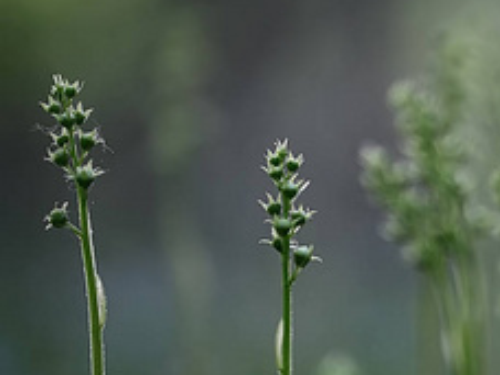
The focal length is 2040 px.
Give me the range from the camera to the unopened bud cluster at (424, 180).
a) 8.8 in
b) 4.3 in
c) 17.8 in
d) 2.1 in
c) 17.8 in
